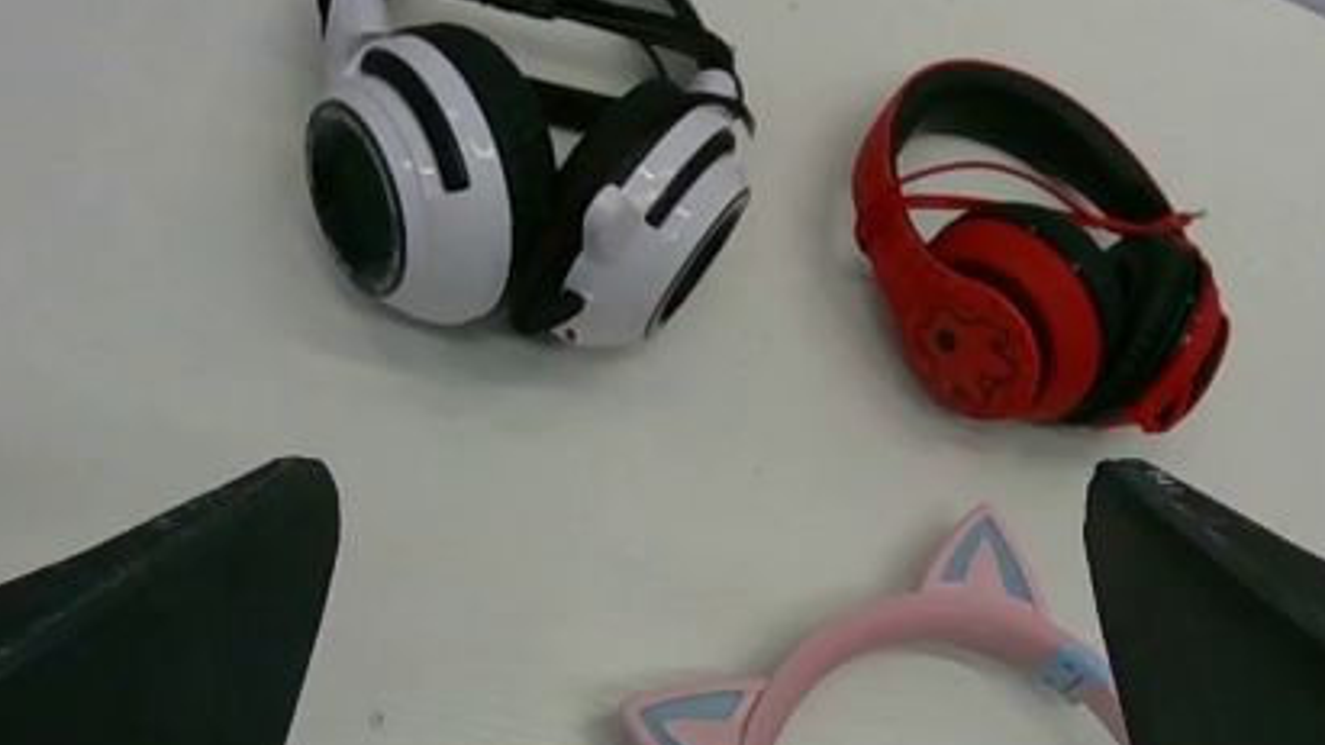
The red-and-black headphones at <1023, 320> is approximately 17.2 cm in width.
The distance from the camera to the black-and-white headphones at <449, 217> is 38.5 cm.
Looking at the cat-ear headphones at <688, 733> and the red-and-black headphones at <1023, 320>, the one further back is the red-and-black headphones.
